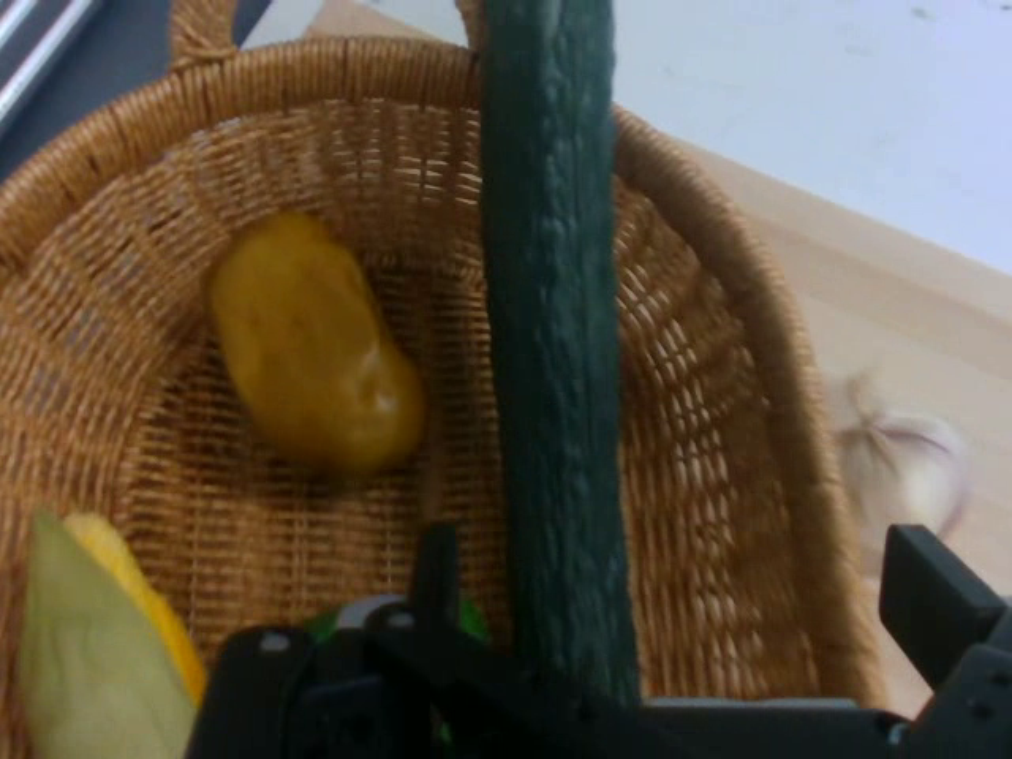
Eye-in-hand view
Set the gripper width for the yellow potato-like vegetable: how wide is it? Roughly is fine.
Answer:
Probably around 5 centimetres.
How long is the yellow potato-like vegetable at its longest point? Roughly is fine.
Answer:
Estimated 9 centimetres.
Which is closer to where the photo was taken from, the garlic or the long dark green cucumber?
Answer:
The long dark green cucumber sits closer.
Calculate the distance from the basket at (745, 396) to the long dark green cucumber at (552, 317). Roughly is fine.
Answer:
That's roughly 7 centimetres.
